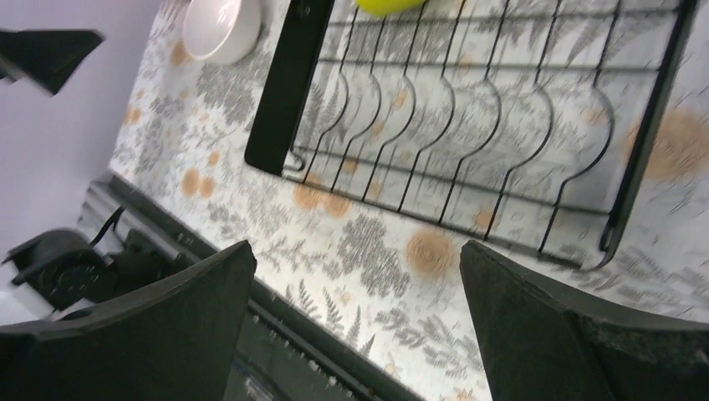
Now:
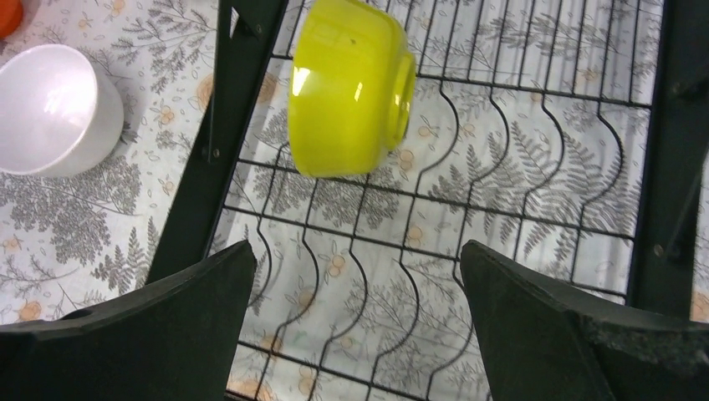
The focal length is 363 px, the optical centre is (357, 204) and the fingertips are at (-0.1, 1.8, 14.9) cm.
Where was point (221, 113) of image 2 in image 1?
out of view
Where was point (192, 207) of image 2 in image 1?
[293, 60]
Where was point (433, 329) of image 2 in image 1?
[476, 137]
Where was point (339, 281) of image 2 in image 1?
[402, 110]
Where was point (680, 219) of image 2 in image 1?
out of view
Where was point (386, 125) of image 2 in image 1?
out of view
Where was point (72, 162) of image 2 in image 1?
[229, 50]
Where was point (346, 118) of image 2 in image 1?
out of view
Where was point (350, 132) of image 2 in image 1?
out of view
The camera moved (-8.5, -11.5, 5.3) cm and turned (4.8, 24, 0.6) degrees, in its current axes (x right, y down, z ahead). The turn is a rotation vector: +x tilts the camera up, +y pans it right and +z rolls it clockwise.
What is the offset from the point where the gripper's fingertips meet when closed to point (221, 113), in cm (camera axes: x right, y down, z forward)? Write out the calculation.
Same point in image 1: out of view, so can't triangulate
Depth ≈ 24.0 cm
Right of the camera = (x - centre x) * depth / focal length = (221 - 357) * 24.0 / 363 = -9.0 cm
Down from the camera = (y - centre y) * depth / focal length = (113 - 204) * 24.0 / 363 = -6.0 cm
From the fingertips = (right, down, depth) - fingertips = (-9.0, -6.0, 24.0) - (-0.1, 1.8, 14.9) = (-8.9, -7.8, 9.1) cm
Between the fingers? no
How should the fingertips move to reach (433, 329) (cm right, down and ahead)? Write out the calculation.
Same point in image 1: (476, 137)
Lens distortion: small
Without the rotation = (476, 137) rotated by (-4.8, -24, -0.6) degrees = (319, 170)
Shift in y = 170 - 329 = -159 px
Pixels from centre = 170 - 204 = -34 px
Depth = (focal length * move down - pixels from centre * move ahead) / shift = (363 * (-11.5) - (-34) * 5.3) / (-159) = (-4174.5 - (-180.2)) / (-159) = -3994.3 / (-159) = 25.1 cm
Right of the camera = (x - centre x) * depth / focal length = (433 - 357) * 25.1 / 363 = 5.3 cm
Down from the camera = (y - centre y) * depth / focal length = (329 - 204) * 25.1 / 363 = 8.6 cm
From the fingertips = (right, down, depth) - fingertips = (5.3, 8.6, 25.1) - (-0.1, 1.8, 14.9) = (5.4, 6.8, 10.2) cm
Between the fingers? no
